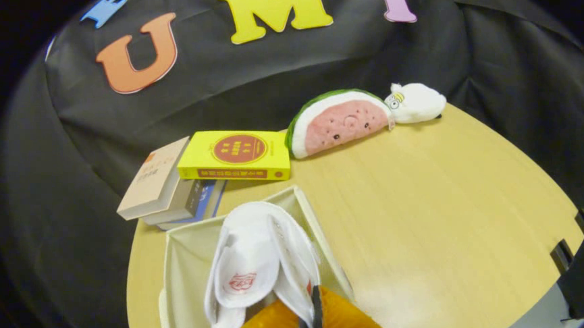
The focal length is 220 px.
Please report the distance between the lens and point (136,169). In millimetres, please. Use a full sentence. Looking through the camera, point (136,169) is about 715 millimetres away.
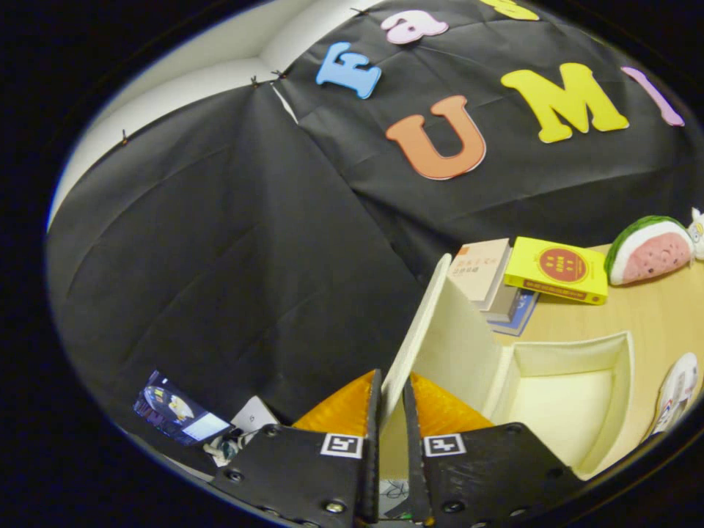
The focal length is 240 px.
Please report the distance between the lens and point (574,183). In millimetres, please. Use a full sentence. Looking through the camera, point (574,183) is about 433 millimetres away.
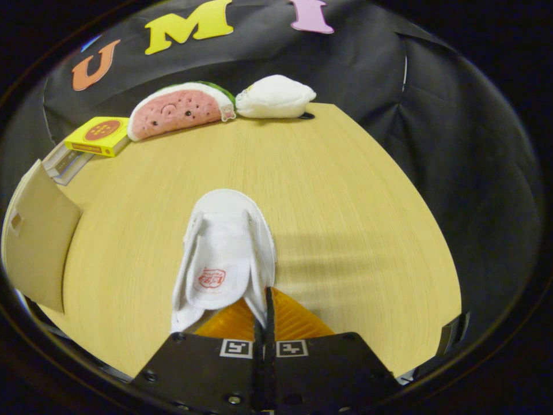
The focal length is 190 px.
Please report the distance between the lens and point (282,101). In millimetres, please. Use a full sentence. Looking through the camera, point (282,101) is about 352 millimetres away.
